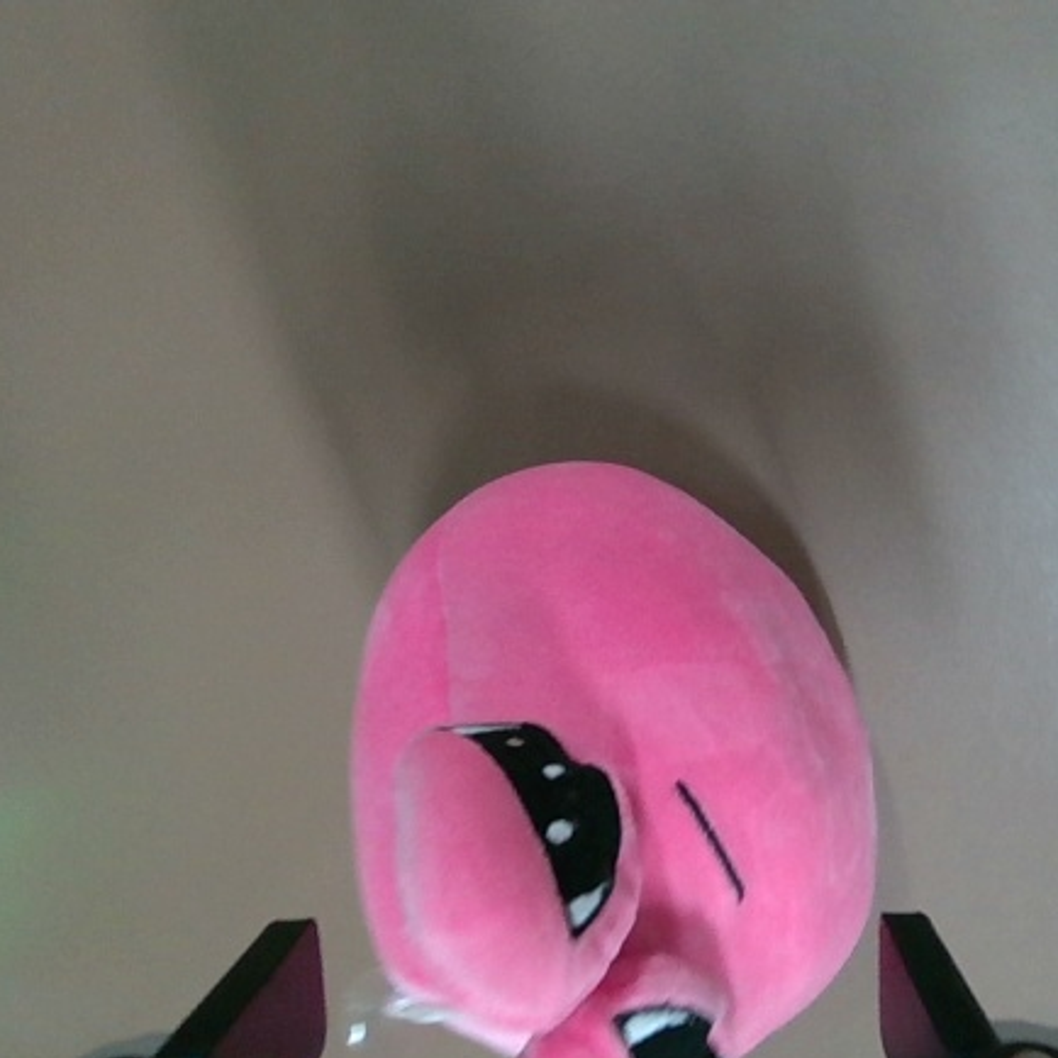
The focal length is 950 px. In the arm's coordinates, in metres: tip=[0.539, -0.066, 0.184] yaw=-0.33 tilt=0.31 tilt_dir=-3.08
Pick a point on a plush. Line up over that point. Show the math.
Plush: at (617, 793)
Going straight down, the gripper lands at: (686, 790)
Gap right in the picture ≈ -0.010 m
Gap up in the picture ≈ 0.007 m
Picture right, in the arm's axes = (cos(yaw), sin(yaw)) = (cos(-0.33), sin(-0.33)) = (0.946, -0.324)
Picture up, in the arm's axes = (-sin(yaw), cos(yaw)) = (0.324, 0.946)
Move = gap right × picture right + gap up × picture up = -0.010 × (0.946, -0.324) + 0.007 × (0.324, 0.946) = (-0.007, 0.010) m
New position = tip + move = (0.539, -0.066) + (-0.007, 0.010) = (0.532, -0.056) m
Distance to move = √((-0.007)² + 0.010²) = 0.012 m
Lined up before moving (within 0.02 m)? 0.012 < 0.02, so yes
